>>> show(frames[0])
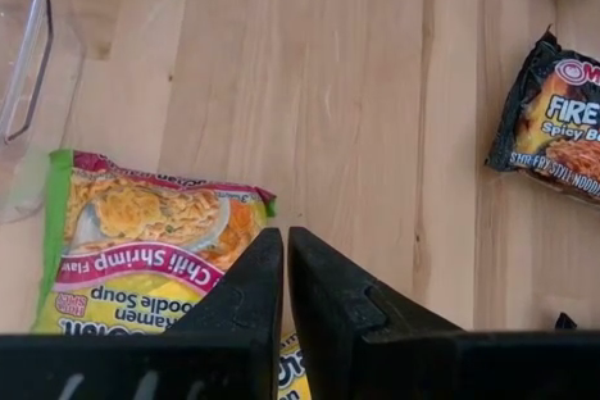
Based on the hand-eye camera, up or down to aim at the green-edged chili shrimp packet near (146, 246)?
Down, toward the green-edged chili shrimp packet near (146, 246).
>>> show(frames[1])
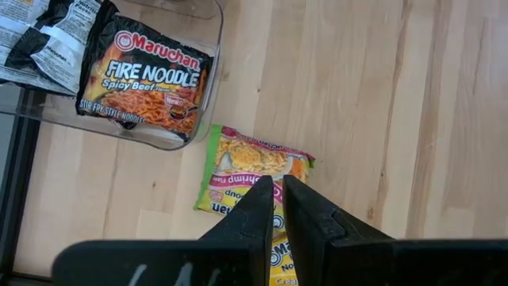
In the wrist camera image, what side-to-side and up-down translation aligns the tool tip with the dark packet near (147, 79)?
Move the gripper 13.9 centimetres to the left and 2.5 centimetres up.
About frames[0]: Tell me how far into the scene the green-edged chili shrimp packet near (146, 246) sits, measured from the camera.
Around 24.0 centimetres.
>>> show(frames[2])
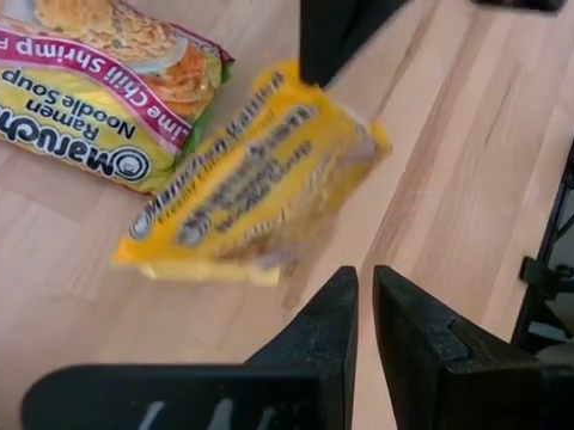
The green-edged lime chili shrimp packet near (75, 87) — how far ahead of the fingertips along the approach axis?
It's 12.3 centimetres.
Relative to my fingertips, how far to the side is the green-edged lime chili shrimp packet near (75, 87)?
Around 15.0 centimetres to the left.
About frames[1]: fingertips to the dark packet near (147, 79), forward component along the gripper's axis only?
The dark packet near (147, 79) is 21.3 centimetres ahead.
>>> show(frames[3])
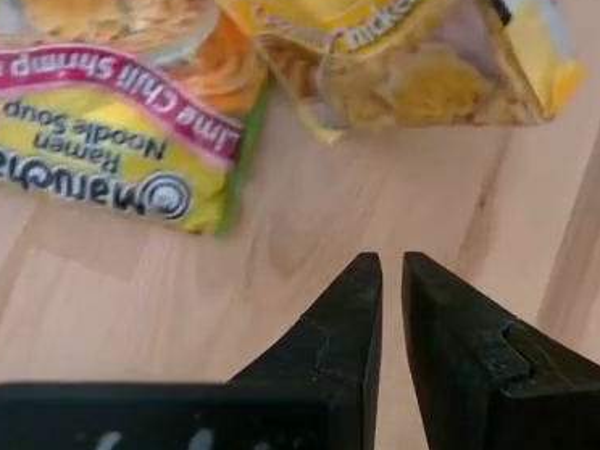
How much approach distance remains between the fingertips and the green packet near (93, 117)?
Around 10.8 centimetres to go.
